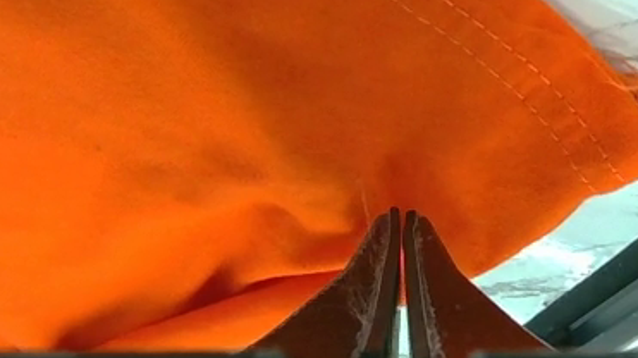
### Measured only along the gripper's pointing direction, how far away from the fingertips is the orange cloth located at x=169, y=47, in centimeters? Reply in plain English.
1.6 centimeters along the approach axis.

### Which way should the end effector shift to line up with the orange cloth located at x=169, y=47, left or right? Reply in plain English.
It's left for the orange cloth located at x=169, y=47.

